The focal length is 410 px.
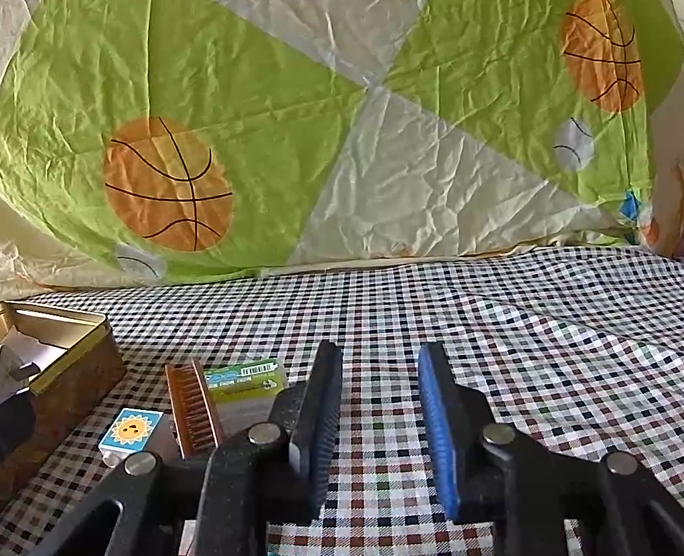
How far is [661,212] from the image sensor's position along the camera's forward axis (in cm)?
44.8

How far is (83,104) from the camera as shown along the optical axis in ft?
1.208

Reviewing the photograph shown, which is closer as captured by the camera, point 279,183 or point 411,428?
point 411,428

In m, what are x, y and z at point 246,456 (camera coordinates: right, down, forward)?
(-0.019, 0.035, 0.074)

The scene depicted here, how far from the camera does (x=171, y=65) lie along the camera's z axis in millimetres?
366

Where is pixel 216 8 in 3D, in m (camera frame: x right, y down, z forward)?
(-0.138, -0.276, 0.349)

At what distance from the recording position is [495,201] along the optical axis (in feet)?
1.466

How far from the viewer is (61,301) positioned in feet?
1.499

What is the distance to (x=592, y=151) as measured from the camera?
424 millimetres

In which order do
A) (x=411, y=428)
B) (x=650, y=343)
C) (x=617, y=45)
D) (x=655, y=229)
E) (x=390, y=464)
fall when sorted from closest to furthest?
1. (x=390, y=464)
2. (x=411, y=428)
3. (x=650, y=343)
4. (x=617, y=45)
5. (x=655, y=229)

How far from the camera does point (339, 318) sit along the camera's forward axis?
1.251 feet

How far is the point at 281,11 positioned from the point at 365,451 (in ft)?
1.324

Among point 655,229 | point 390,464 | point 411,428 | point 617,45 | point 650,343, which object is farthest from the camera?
point 655,229

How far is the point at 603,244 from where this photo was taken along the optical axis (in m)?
0.452

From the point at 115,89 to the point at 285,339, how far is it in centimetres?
32.5

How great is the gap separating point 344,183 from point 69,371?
0.323 meters

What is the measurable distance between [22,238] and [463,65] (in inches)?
23.77

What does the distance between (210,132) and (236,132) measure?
1.10 inches

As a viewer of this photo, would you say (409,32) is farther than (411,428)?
Yes

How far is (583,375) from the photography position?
256 mm

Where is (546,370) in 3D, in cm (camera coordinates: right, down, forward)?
(14.8, 7.0, 27.0)

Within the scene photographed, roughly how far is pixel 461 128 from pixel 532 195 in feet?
0.395
